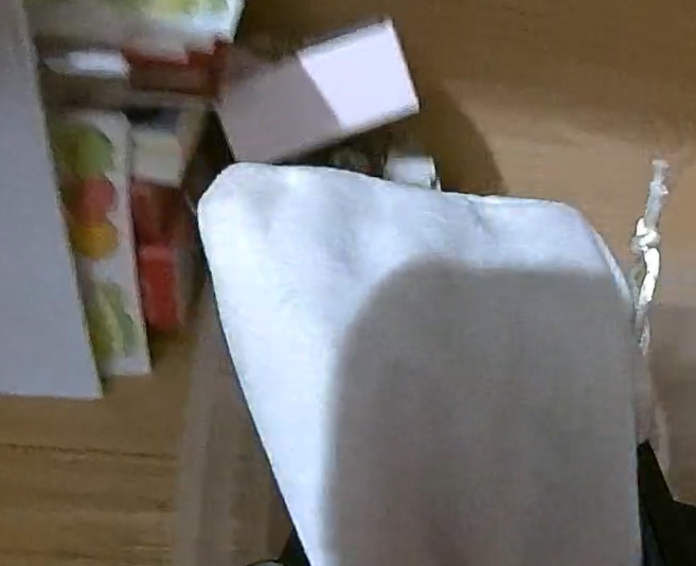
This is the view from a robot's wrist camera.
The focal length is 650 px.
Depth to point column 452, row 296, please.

9.6 centimeters

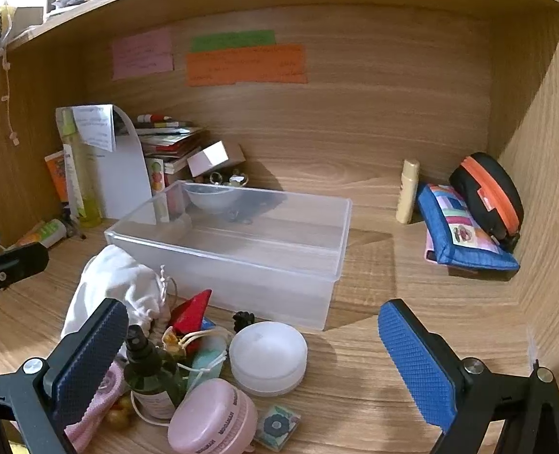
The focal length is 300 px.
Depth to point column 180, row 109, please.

49.5 centimeters

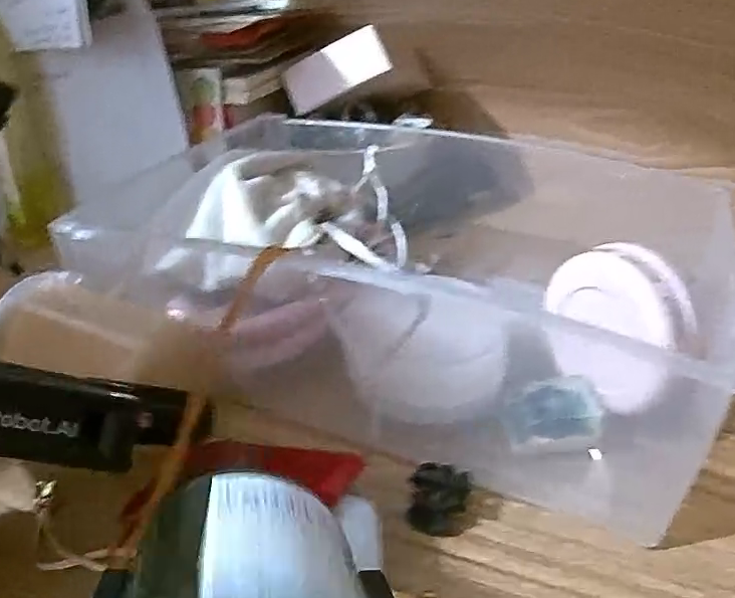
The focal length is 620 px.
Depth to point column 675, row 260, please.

28.2 centimeters

